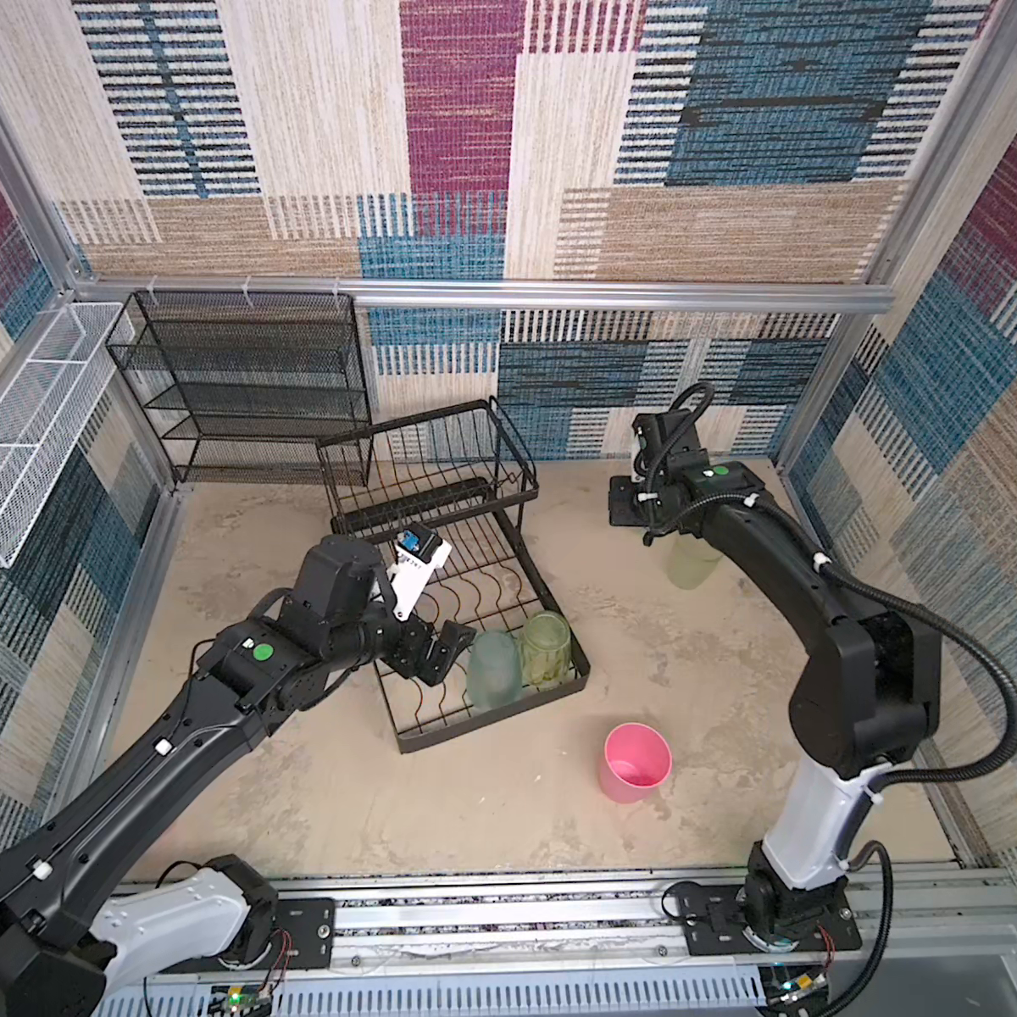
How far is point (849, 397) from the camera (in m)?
1.074
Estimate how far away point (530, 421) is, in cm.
120.8
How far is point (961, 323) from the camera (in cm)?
83.2
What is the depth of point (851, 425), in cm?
106.9
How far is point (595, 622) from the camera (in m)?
1.018
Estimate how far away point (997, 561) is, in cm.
78.7
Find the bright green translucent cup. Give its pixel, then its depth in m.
(546, 635), 0.891 m
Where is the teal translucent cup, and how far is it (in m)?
(495, 667), 0.832 m
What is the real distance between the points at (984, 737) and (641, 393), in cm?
70.3
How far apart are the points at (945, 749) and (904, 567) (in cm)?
25.6
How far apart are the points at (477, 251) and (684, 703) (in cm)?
72.9
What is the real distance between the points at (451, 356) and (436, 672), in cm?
62.9
